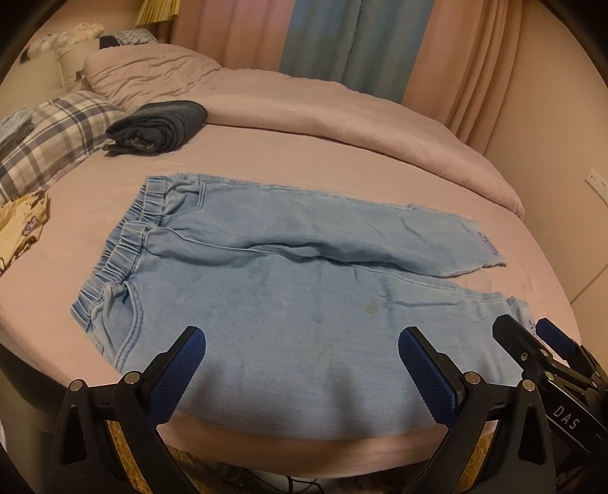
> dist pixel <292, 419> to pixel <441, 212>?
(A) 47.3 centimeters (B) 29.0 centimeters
(A) 47.3 centimeters
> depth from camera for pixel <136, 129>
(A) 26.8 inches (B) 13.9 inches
(B) 13.9 inches
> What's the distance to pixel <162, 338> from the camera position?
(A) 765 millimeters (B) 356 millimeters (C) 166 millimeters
(C) 166 millimeters
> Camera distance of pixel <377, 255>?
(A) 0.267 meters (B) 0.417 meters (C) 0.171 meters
(A) 0.267 meters
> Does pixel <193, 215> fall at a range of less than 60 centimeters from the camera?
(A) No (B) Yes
(B) Yes
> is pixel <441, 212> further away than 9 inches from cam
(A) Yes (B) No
(A) Yes
